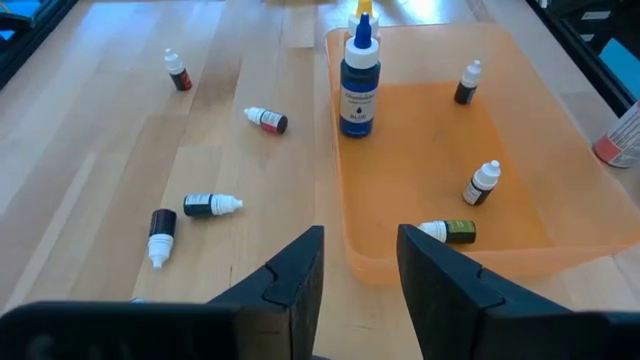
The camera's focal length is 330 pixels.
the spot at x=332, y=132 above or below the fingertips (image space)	above
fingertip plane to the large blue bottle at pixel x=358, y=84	0.191 m
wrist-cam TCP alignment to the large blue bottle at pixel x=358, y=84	0.019 m right and 0.041 m up
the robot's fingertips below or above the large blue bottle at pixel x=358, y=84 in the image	below
